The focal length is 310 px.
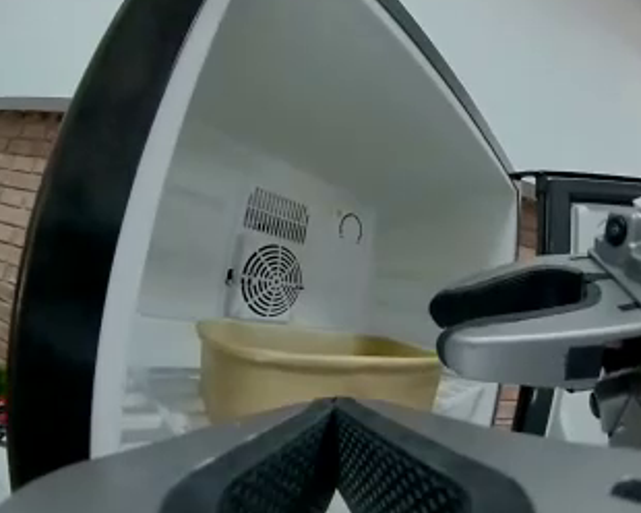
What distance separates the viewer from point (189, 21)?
0.076m

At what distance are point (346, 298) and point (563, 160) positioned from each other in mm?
831

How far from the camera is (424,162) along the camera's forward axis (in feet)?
0.981

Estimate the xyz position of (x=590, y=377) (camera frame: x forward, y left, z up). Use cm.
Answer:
(11.6, -12.7, -6.0)

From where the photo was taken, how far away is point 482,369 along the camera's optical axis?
0.138 meters

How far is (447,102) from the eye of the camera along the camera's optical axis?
0.656ft

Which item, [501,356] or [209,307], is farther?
[209,307]

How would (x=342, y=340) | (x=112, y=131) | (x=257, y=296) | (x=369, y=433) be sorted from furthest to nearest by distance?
(x=257, y=296)
(x=342, y=340)
(x=369, y=433)
(x=112, y=131)

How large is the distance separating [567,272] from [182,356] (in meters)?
0.315

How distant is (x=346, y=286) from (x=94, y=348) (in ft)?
1.222

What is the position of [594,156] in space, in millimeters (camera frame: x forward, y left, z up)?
(760, -863, 304)

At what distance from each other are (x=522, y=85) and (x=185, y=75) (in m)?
1.059

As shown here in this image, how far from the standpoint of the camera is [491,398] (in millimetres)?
315

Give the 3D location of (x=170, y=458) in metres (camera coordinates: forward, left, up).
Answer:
(0.068, 0.037, -0.051)

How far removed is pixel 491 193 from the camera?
340mm

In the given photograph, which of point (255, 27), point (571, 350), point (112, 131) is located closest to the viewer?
point (112, 131)

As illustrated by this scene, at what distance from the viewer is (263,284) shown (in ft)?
1.096

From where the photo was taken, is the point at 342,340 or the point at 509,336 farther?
the point at 342,340

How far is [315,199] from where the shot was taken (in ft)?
1.282

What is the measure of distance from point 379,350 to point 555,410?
0.703ft

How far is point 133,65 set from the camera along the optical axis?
0.068 m

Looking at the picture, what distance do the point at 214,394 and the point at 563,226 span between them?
366 millimetres

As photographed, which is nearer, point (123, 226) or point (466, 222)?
point (123, 226)
